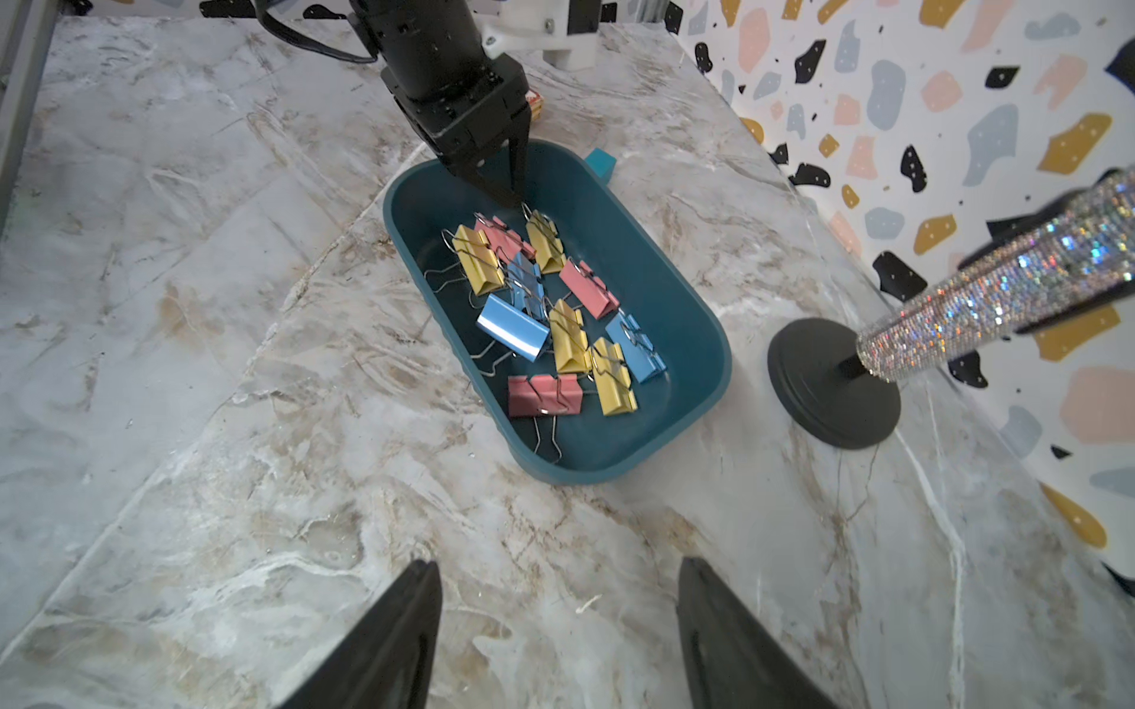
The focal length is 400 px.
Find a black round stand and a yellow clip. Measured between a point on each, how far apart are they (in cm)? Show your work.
Black round stand: at (841, 402), depth ≈ 32.0 cm
Yellow clip: at (612, 375), depth ≈ 28.6 cm
Gap in the image plane ≈ 19.0 cm
Depth gap = 32.0 - 28.6 = 3.4 cm
Distance = sqrt(gap in the image plane^2 + depth gap^2) = sqrt(19.0^2 + 3.4^2) = 19.3 cm
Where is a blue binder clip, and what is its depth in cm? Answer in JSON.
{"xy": [526, 284], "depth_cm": 32.1}
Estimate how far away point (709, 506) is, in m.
0.28
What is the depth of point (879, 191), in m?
0.43
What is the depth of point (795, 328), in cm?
35.2
